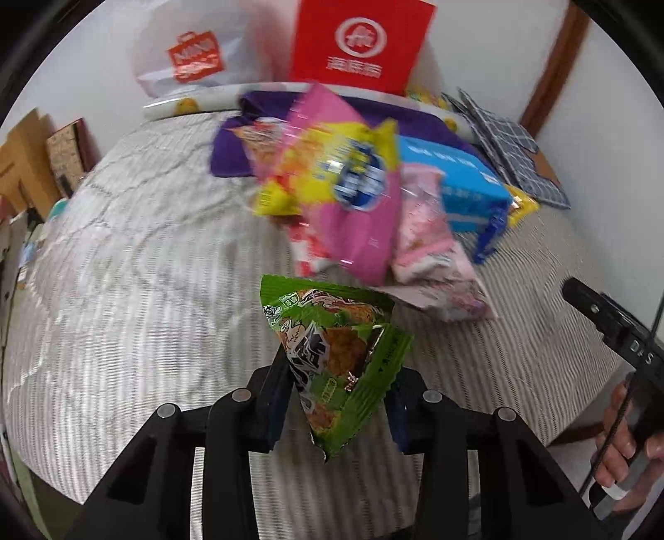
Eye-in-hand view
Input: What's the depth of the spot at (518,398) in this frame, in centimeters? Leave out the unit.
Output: 14.1
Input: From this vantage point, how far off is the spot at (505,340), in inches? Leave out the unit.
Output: 6.6
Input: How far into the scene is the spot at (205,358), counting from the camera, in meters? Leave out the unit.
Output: 0.125
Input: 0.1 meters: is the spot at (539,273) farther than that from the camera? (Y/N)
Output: Y
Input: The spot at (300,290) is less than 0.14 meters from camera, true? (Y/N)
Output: Y
